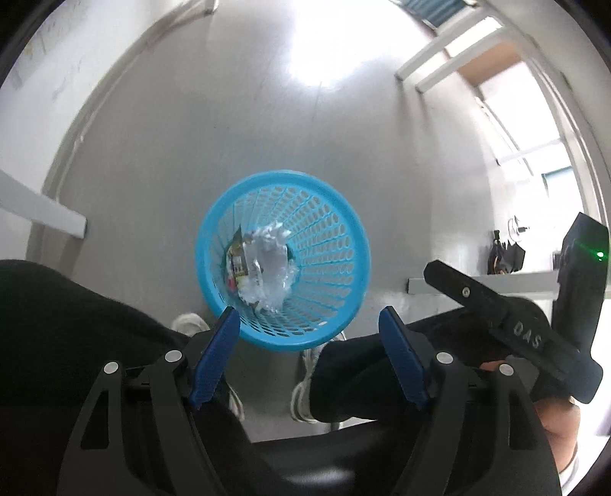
Distance of the grey floor near [237, 126] from the lens, in centimeters? Round it. about 55 centimeters
In terms of distance from the camera, by what margin does point [370, 439] exceed point [191, 393], in centimeters? Round it. about 12 centimeters
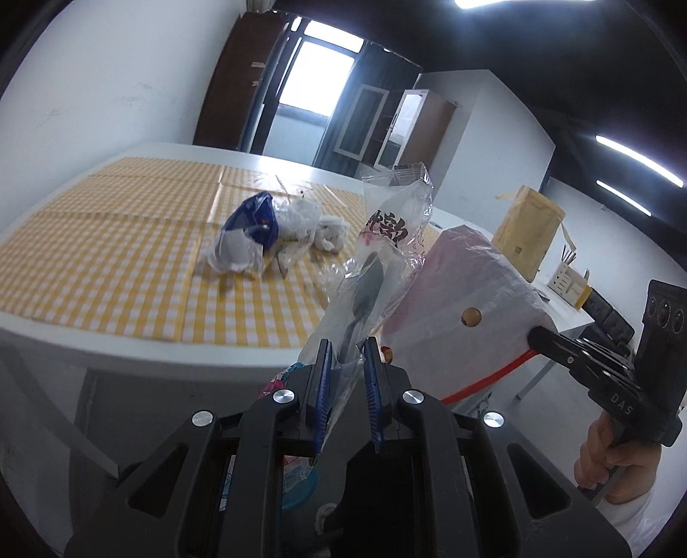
Distance of the blue wrapper near [253, 219] from the lens, in centimeters? Round it. about 35 centimeters
In terms of distance from the camera, by what margin does point [377, 88] exceed the brown paper bag near [527, 231], in centimeters? Round it. about 185 centimeters
